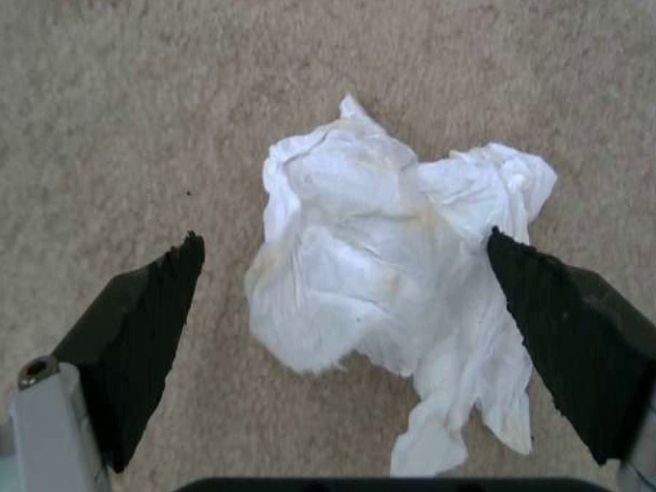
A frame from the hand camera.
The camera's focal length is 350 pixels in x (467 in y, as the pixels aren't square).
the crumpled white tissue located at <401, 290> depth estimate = 125 millimetres
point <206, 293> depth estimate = 139 millimetres
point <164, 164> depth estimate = 151 millimetres
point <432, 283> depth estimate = 126 millimetres
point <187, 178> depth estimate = 150 millimetres
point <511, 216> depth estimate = 133 millimetres
